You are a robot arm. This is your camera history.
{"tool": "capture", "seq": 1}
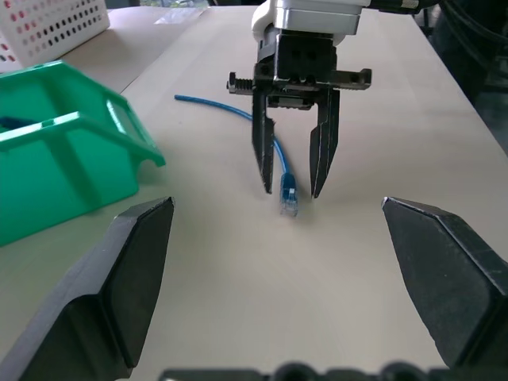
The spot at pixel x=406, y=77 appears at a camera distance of 0.368 meters.
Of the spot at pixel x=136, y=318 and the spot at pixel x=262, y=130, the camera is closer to the spot at pixel x=136, y=318.
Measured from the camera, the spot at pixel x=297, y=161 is 0.264 meters away.
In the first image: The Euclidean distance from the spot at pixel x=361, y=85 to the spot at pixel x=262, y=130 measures 0.070 meters.
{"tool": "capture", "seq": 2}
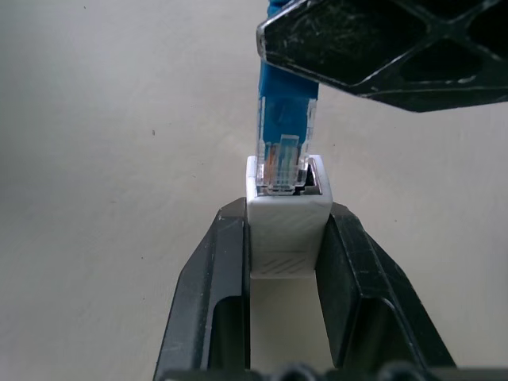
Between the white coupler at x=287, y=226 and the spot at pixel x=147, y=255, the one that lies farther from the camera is the spot at pixel x=147, y=255.
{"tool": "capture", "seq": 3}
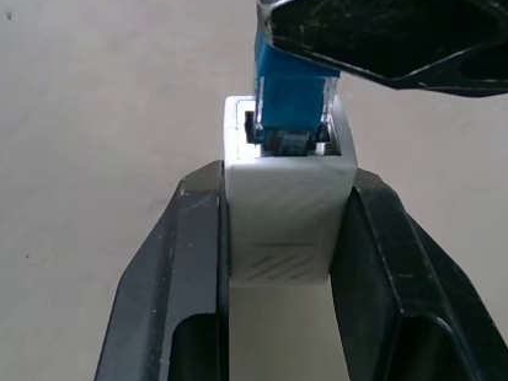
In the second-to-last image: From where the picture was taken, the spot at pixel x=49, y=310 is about 0.091 meters away.
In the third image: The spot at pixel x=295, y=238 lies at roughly 0.085 meters from the camera.
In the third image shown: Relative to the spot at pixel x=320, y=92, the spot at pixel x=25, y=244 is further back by 0.028 meters.
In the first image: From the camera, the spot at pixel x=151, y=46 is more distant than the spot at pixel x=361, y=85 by 0.311 meters.
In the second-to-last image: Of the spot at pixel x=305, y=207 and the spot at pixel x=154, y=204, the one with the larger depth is the spot at pixel x=154, y=204.
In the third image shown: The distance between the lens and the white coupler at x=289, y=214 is 0.082 meters.
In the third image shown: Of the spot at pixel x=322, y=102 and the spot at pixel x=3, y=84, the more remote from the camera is the spot at pixel x=3, y=84.
